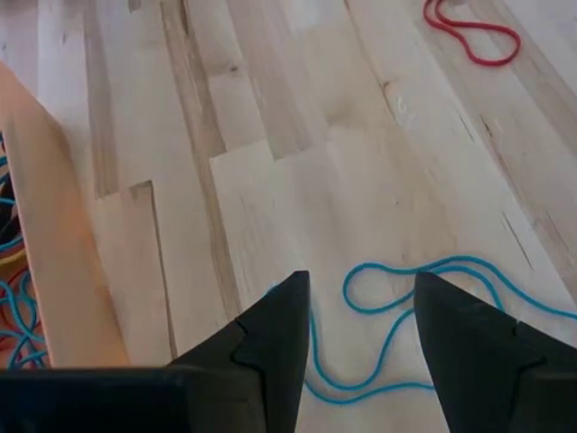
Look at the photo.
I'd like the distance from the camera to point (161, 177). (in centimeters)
approx. 28.6 centimeters
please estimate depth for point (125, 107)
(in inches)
approx. 12.7 inches
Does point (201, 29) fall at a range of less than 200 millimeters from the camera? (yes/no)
no
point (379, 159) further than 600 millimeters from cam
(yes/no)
no
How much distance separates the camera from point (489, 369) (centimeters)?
approx. 6.3 centimeters
